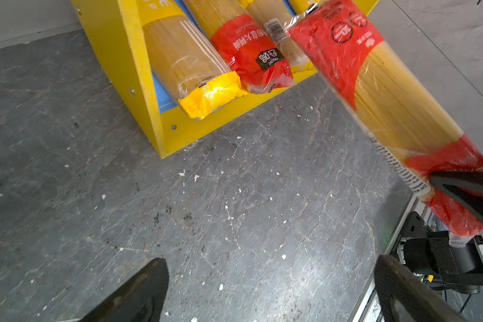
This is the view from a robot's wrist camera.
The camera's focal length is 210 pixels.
Prompt: Please give the three-axis offset from the jaws to the spaghetti pack near (397,109). Use millimetres. Reply in plain English.
Response: The move is 126mm to the right, 25mm up and 143mm forward.

